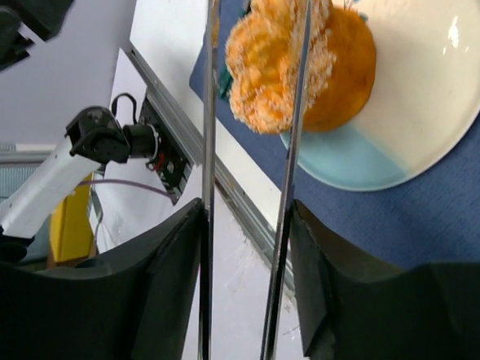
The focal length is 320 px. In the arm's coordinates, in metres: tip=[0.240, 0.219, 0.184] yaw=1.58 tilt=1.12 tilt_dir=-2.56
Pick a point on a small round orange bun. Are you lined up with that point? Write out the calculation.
Small round orange bun: at (265, 40)
Spot straight below the gripper: (405, 187)
Gap right in the picture ≈ -0.082 m
Gap up in the picture ≈ 0.121 m
Picture right, in the arm's axes = (cos(yaw), sin(yaw)) = (cos(1.58), sin(1.58)) = (-0.009, 1.000)
Picture up, in the arm's axes = (-sin(yaw), cos(yaw)) = (-1.000, -0.009)
Move = gap right × picture right + gap up × picture up = -0.082 × (-0.009, 1.000) + 0.121 × (-1.000, -0.009) = (-0.120, -0.083) m
Target = tip + move = (0.240, 0.219) + (-0.120, -0.083) = (0.120, 0.136) m
Distance to move = √((-0.120)² + (-0.083)²) = 0.146 m
Lined up (within 0.02 m)? 0.146 ≥ 0.02, so no
